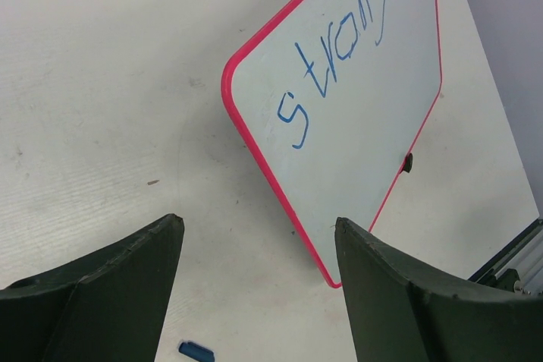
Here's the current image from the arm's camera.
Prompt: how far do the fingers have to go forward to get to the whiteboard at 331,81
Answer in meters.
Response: 0.188 meters

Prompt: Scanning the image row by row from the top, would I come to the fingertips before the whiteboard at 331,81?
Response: no

